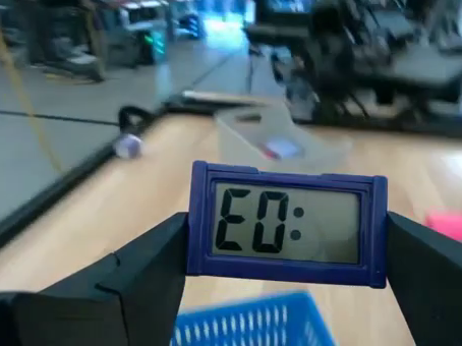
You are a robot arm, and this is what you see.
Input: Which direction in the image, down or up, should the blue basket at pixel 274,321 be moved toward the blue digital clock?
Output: up
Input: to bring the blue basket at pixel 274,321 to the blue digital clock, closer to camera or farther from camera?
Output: closer
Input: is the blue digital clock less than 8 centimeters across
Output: yes
